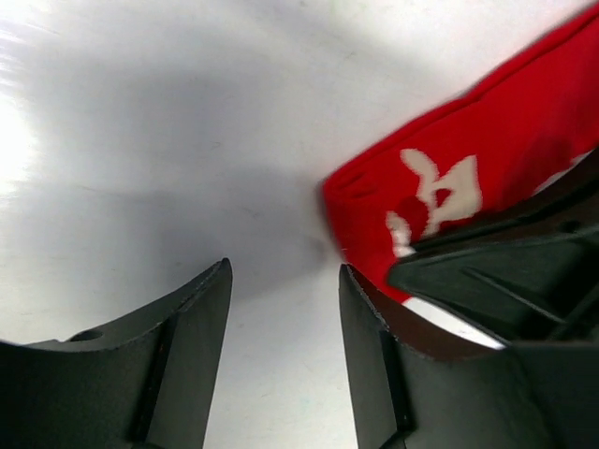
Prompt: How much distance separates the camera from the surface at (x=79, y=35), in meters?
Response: 0.101 meters.

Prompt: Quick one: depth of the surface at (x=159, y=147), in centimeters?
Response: 12.3 centimeters.

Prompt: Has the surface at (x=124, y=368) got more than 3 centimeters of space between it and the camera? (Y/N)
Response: Y.

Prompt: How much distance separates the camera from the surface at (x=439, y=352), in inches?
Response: 2.6 inches.

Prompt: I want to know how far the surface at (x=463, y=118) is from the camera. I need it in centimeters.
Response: 17.8 centimeters.

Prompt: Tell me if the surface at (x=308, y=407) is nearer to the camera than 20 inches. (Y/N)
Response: Y.

